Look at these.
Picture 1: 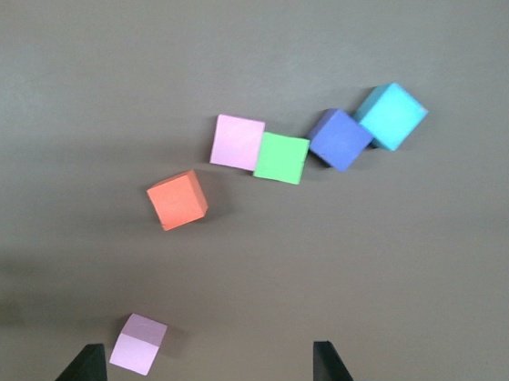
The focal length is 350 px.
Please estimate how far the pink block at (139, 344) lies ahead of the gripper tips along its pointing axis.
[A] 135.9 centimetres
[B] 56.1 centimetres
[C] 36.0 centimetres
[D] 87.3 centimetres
[C]
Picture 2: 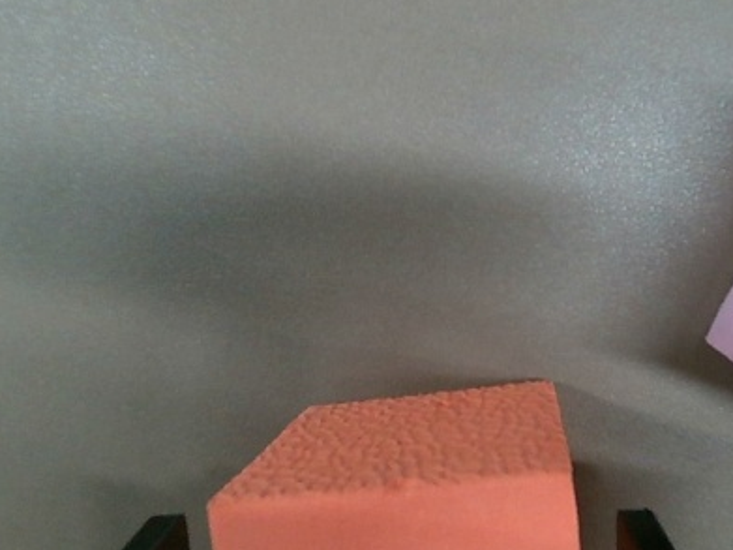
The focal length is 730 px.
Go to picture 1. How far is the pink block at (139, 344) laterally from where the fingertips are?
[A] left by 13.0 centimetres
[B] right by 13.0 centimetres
[A]
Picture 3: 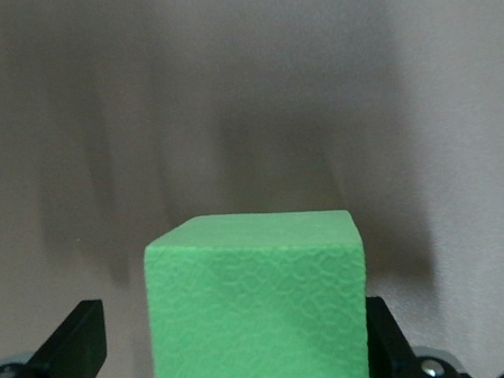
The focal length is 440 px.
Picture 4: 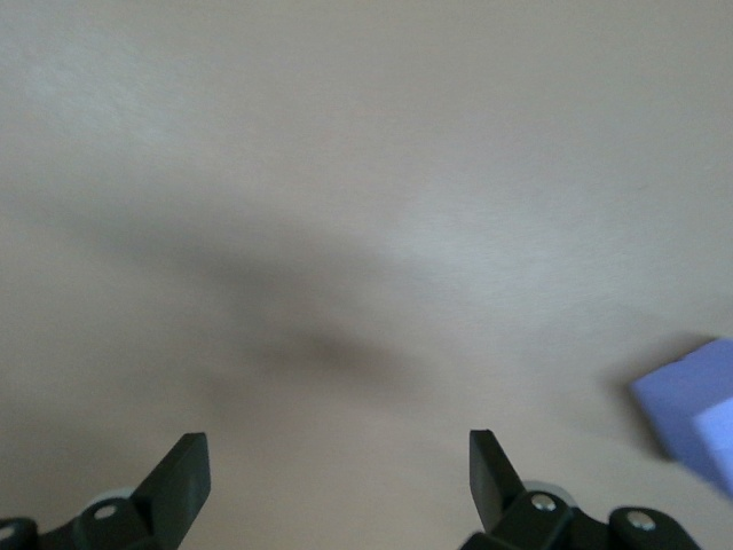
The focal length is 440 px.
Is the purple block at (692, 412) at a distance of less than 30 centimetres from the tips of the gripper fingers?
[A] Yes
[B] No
[A]
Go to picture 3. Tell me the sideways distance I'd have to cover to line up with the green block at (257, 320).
right by 0.9 centimetres
